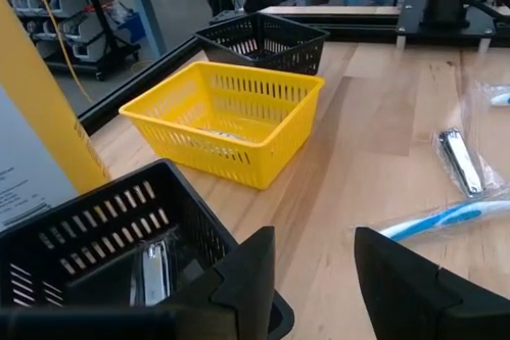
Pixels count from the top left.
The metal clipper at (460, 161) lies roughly 0.215 metres from the fingertips.
